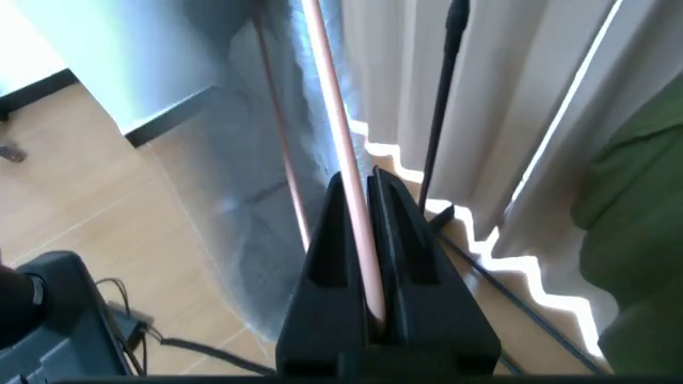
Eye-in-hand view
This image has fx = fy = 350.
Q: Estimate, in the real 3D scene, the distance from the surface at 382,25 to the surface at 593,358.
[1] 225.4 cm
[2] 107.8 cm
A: [2] 107.8 cm
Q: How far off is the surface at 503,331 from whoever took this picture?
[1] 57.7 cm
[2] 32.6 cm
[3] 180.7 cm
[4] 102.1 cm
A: [4] 102.1 cm
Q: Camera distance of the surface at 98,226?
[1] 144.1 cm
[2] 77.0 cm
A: [1] 144.1 cm
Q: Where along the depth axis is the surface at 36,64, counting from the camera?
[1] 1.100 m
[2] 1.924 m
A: [2] 1.924 m
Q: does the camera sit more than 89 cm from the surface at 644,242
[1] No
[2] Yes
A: [1] No
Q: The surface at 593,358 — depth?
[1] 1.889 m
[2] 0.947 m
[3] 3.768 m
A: [2] 0.947 m
